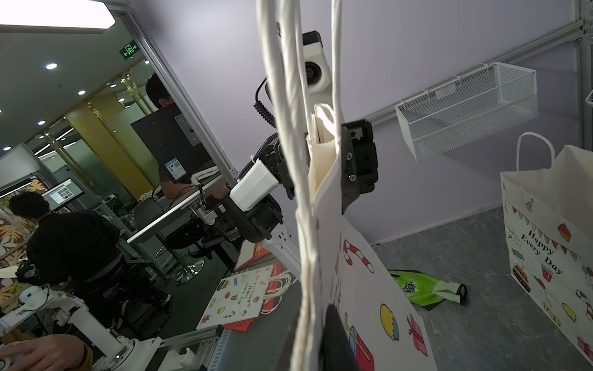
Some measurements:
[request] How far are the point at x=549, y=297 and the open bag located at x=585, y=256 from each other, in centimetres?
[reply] roughly 17.8 centimeters
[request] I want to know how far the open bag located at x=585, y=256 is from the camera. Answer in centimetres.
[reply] roughly 31.0 centimeters
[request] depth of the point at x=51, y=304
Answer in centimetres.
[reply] roughly 78.5 centimeters
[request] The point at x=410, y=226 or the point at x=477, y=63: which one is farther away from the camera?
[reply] the point at x=410, y=226
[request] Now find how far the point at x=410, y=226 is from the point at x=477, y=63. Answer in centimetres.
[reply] roughly 48.3 centimeters
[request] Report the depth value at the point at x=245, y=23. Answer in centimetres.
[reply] roughly 66.2 centimeters
